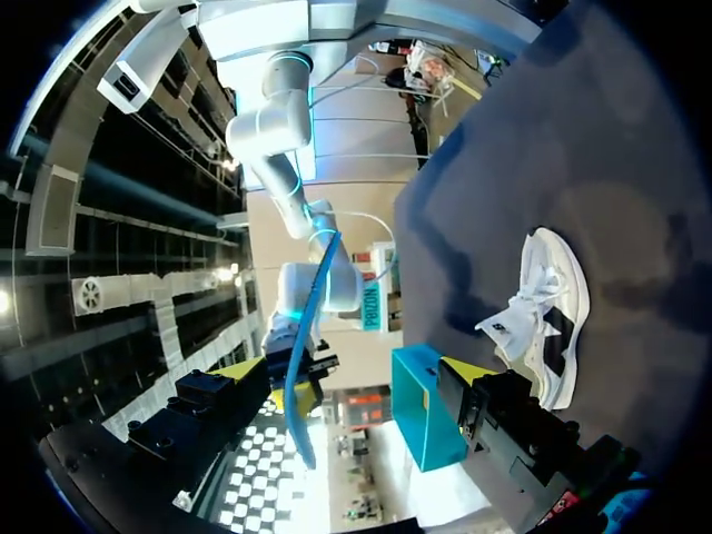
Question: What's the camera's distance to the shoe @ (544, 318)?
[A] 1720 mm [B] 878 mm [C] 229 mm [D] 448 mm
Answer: C

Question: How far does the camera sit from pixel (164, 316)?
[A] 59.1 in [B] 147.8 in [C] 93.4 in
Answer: B

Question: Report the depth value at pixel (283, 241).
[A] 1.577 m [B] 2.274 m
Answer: B

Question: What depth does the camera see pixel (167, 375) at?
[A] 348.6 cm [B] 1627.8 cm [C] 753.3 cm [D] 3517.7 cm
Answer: A

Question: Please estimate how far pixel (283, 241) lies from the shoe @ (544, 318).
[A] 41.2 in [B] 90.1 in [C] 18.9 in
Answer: B

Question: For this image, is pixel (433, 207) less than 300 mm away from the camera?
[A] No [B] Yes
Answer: A

